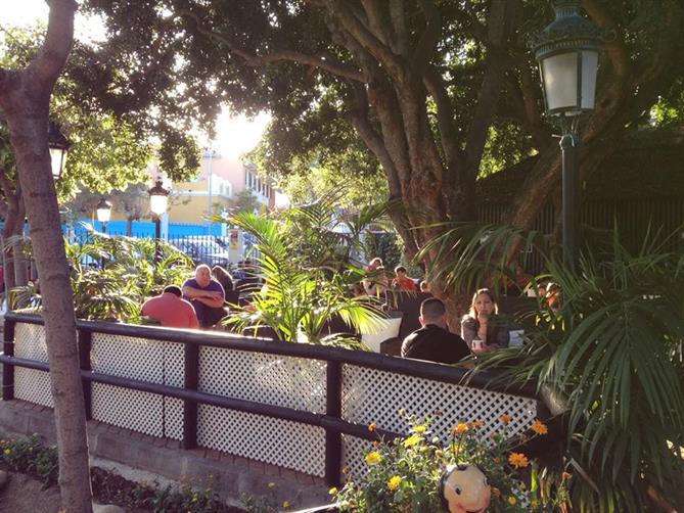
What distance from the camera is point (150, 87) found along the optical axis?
12.6 meters

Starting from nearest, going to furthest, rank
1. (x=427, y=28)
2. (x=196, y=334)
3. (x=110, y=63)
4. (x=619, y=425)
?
1. (x=619, y=425)
2. (x=196, y=334)
3. (x=427, y=28)
4. (x=110, y=63)

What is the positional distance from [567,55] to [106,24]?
9176 mm

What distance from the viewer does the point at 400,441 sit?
273 centimetres

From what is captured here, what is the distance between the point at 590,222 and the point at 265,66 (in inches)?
303

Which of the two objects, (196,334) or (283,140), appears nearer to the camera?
(196,334)

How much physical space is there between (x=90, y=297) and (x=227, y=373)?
7.39ft

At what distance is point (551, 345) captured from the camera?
3023 millimetres

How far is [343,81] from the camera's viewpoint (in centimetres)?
1372

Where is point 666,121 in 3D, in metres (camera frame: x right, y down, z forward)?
(7.81, -3.26, 16.87)

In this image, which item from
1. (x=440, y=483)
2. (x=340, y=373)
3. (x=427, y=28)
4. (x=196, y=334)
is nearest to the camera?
(x=440, y=483)

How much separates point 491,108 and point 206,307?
4.78 meters

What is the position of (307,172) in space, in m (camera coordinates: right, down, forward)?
(-0.88, -2.14, 17.78)

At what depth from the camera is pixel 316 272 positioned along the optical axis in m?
5.61

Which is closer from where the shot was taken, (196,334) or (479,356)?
(479,356)

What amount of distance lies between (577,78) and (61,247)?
3.35 m

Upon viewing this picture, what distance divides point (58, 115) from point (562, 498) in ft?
47.9

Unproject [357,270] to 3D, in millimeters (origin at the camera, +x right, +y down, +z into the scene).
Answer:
(125, 113, 5726)

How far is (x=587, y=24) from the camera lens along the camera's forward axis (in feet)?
14.5

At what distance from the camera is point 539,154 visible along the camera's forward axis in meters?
13.3

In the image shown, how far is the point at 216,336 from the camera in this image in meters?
5.15

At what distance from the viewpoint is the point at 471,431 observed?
9.00ft

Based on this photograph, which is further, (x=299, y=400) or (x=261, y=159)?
(x=261, y=159)
